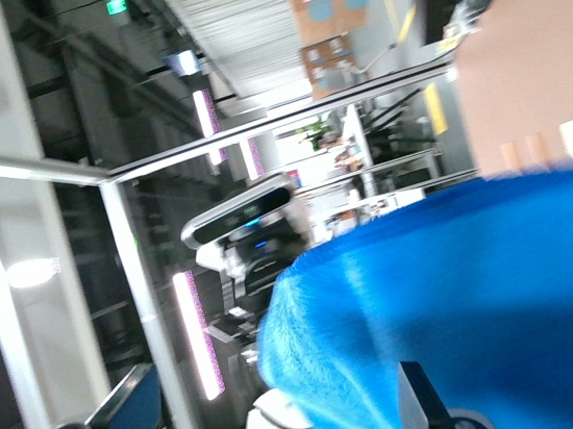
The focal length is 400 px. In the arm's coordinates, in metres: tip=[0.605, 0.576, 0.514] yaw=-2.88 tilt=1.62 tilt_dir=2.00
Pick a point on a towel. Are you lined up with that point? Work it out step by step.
Towel: pixel (509, 284)
Spot straight below the gripper: (391, 340)
Offset right in the image ≈ -0.013 m (measured parallel to the ground, though from here the point appears right of the landing spot)
Offset up in the image ≈ 0.002 m
Image right, in the arm's axes = (cos(yaw), sin(yaw)) = (cos(-2.88), sin(-2.88)) = (-0.966, -0.259)
Image up, in the arm's axes = (-sin(yaw), cos(yaw)) = (0.259, -0.966)
Move = offset right * image right + offset up * image up = -0.013 * (-0.966, -0.259) + 0.002 * (0.259, -0.966) = (0.013, 0.001) m
Target = tip + move = (0.605, 0.576) + (0.013, 0.001) = (0.618, 0.577) m
Distance to move = sqrt(0.013^2 + 0.001^2) = 0.013 m
Lined up (within 0.02 m)? 0.013 < 0.02, so yes
